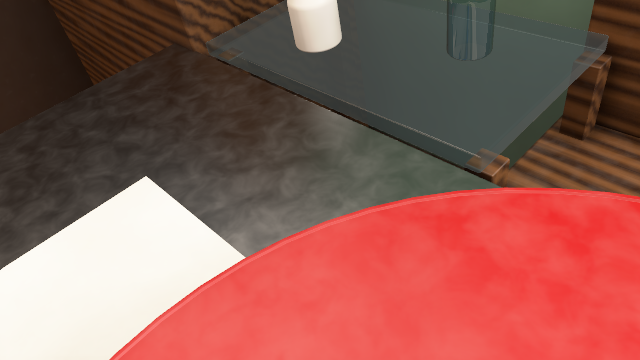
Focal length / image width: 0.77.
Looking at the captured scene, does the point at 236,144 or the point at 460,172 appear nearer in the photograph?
the point at 460,172

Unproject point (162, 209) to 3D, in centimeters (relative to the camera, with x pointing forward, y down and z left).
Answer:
(90.6, 5.4, 28.8)

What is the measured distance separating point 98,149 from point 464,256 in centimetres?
89.8

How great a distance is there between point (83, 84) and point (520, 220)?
2.70 meters

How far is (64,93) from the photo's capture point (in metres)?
2.62

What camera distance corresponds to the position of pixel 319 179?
2.953ft

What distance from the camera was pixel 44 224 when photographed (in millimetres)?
932

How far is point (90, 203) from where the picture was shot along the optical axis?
3.137 ft

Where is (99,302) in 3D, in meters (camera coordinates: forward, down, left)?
(0.770, 0.190, 0.343)

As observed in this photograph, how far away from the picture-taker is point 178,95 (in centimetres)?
120.9

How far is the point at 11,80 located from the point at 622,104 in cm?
257.2

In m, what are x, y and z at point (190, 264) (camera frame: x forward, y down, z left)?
(0.797, 0.136, 0.208)

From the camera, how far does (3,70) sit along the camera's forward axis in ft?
7.82

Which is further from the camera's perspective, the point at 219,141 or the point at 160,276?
the point at 219,141

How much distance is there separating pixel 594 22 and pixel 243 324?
104.4 cm

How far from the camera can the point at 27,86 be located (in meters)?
2.48

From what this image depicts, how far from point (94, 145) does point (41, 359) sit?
52.8cm

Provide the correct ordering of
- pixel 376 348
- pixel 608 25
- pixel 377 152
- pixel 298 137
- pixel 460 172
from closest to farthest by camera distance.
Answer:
pixel 376 348 < pixel 460 172 < pixel 377 152 < pixel 298 137 < pixel 608 25

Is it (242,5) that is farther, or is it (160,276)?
(242,5)

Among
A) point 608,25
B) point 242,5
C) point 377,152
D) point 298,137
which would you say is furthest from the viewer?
point 242,5

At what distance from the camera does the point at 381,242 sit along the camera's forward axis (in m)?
0.49

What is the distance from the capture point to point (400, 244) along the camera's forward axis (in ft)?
1.57

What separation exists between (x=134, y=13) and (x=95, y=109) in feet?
1.50
